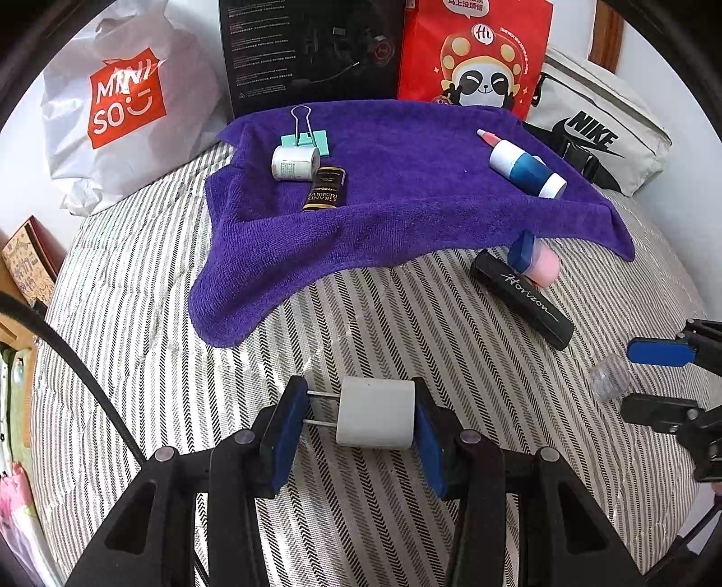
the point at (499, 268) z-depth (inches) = 6
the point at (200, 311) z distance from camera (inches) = 5
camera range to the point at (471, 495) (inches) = 2
